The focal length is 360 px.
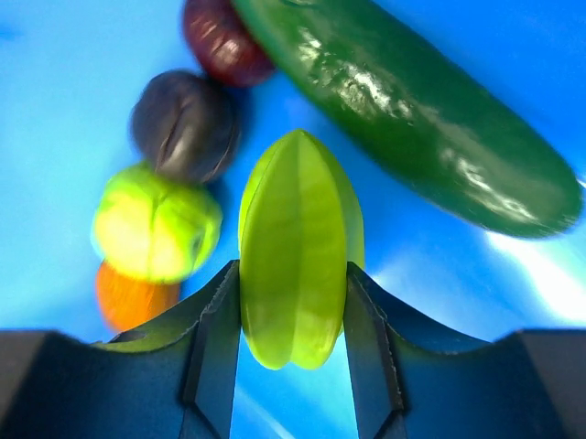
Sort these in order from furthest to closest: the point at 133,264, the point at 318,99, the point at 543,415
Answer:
the point at 133,264, the point at 318,99, the point at 543,415

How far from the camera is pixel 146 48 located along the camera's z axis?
0.746 ft

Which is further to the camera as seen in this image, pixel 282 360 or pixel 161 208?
pixel 161 208

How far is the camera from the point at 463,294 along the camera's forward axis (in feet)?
0.592

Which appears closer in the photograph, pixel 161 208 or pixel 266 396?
pixel 161 208

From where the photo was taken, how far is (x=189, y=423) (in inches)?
2.85

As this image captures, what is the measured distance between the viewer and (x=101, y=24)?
24.1 centimetres

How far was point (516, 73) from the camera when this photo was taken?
0.488 ft

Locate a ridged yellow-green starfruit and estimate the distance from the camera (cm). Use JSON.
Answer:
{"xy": [298, 229], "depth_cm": 12.4}

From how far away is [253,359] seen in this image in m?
0.251

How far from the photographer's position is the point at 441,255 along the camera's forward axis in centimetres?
18.1

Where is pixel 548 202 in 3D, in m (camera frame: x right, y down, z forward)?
(0.093, -0.008, 0.131)

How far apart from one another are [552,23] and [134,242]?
0.210 meters

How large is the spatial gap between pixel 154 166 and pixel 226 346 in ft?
0.363

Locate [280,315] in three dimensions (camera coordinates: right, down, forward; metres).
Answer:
(-0.006, 0.033, 0.130)

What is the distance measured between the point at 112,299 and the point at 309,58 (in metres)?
0.192

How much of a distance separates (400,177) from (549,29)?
81mm

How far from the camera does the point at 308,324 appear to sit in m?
0.132
